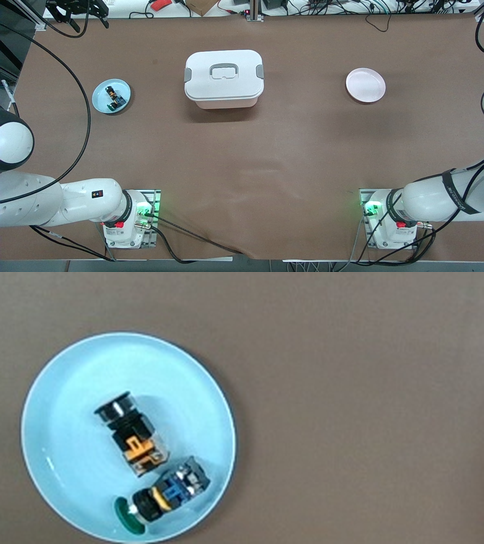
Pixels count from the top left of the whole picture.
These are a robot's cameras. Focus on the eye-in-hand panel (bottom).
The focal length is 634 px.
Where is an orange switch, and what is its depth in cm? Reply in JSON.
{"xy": [134, 429], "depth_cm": 52.4}
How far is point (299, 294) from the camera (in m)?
0.54
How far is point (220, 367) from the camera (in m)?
0.55
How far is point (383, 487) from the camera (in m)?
0.58
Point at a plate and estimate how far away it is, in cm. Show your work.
Location: (72, 450)
Edge pixels: (22, 438), (237, 438)
Apparent size = 237 - 22 = 215 px
Physical size: about 18.9 cm
Depth = focal length * physical size / apparent size = 634 * 18.9 / 215 = 55.7 cm
